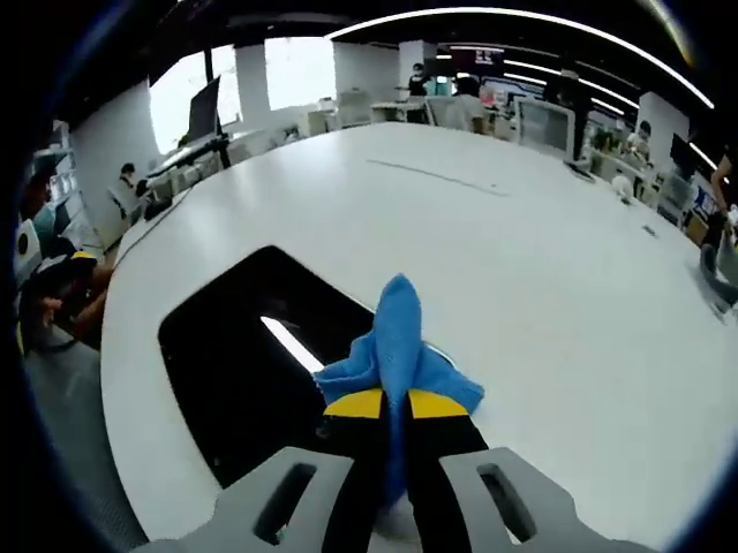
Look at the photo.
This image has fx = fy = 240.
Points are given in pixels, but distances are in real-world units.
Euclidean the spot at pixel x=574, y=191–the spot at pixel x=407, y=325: 545 mm
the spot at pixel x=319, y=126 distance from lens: 3581 mm
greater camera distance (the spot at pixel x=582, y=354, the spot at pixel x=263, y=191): the spot at pixel x=263, y=191
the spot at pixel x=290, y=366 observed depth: 141 mm
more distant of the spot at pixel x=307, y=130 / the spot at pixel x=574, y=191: the spot at pixel x=307, y=130
